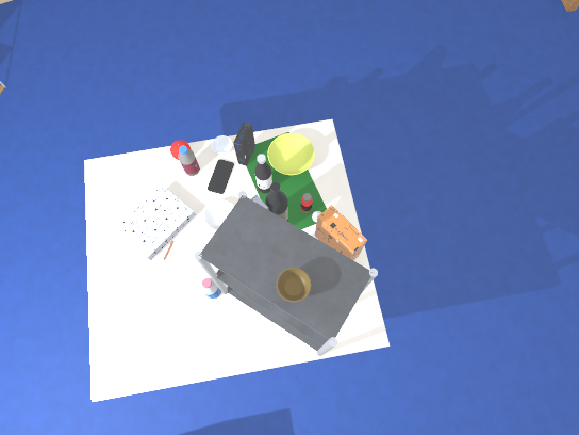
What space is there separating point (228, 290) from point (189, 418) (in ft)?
2.87

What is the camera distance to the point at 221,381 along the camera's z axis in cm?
206.2

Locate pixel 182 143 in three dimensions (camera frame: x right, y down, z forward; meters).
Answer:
(-0.417, -0.288, 1.672)

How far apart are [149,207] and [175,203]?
9.7 cm

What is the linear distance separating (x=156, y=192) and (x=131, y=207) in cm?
12.3

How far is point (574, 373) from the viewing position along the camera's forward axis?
207.4 cm

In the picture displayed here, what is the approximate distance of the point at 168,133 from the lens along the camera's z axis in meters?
2.55

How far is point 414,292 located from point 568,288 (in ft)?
2.60

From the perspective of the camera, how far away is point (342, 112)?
2.60 m

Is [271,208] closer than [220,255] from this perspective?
No

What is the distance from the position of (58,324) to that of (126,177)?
996mm

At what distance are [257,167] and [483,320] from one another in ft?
4.74

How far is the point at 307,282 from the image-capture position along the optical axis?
104.8 centimetres

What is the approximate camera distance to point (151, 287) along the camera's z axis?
1.54 meters

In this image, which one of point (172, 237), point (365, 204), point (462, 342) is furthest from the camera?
point (365, 204)

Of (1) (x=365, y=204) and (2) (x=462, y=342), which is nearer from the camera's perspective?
(2) (x=462, y=342)

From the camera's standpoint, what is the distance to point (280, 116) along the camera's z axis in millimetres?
2588

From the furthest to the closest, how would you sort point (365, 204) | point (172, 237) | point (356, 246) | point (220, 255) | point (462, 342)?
point (365, 204) > point (462, 342) > point (172, 237) > point (356, 246) > point (220, 255)

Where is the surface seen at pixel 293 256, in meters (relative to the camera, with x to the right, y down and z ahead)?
(0.009, 0.099, 1.089)

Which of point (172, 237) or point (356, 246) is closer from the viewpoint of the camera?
point (356, 246)

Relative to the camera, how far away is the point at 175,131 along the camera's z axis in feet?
8.38

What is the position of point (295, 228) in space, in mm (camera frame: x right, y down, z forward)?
(15, 29, 1115)

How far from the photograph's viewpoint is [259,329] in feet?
4.89
